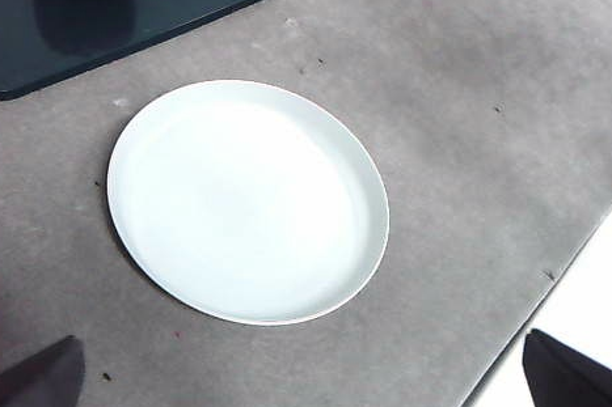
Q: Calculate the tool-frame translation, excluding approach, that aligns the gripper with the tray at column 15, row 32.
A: It's 20.2 cm left and 3.9 cm up in the gripper's frame.
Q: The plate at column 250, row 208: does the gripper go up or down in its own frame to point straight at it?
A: Go down.
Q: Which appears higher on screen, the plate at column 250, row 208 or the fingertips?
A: In the picture, the plate at column 250, row 208 appears higher than the fingertips.
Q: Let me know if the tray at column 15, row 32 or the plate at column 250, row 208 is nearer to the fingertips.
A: Closer one's the plate.
